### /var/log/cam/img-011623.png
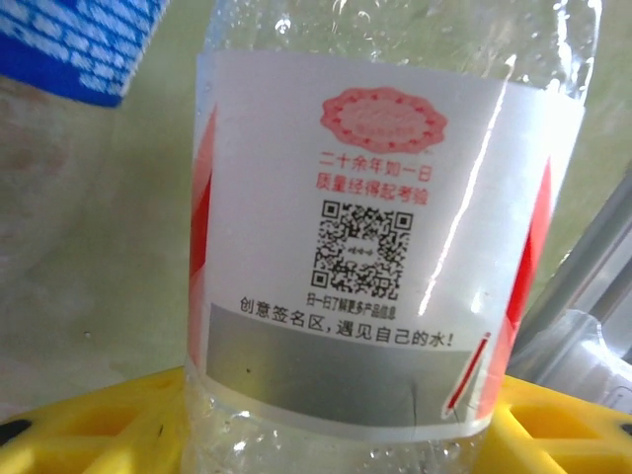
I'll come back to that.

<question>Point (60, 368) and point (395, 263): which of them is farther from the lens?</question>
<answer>Point (60, 368)</answer>
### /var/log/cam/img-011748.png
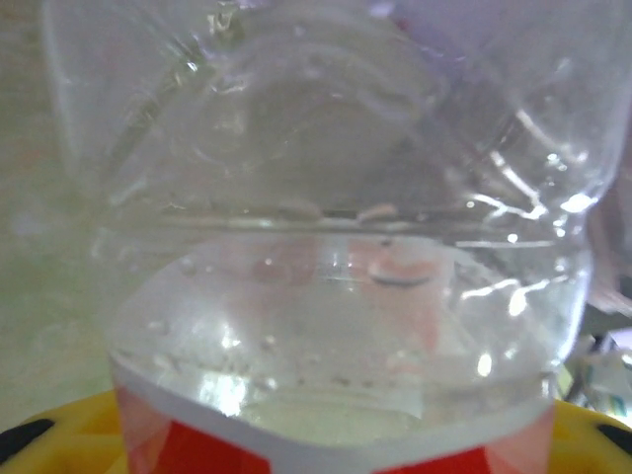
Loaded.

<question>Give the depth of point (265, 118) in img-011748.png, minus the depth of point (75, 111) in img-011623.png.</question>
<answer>22.1 centimeters</answer>
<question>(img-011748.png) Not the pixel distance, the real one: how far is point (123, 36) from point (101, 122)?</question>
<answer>Approx. 8.5 centimeters</answer>
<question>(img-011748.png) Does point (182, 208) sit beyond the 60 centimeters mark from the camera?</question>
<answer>No</answer>
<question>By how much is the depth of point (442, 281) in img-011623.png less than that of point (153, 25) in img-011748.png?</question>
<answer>28.4 centimeters</answer>
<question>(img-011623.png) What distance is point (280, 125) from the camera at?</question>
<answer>Approx. 5.1 centimeters</answer>
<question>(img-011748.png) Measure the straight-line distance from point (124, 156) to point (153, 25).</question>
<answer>Approx. 12.3 centimeters</answer>
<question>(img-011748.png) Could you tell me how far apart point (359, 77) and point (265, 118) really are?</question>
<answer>Approx. 8.7 centimeters</answer>
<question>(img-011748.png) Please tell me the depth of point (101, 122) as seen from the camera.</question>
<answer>Approx. 31.4 centimeters</answer>
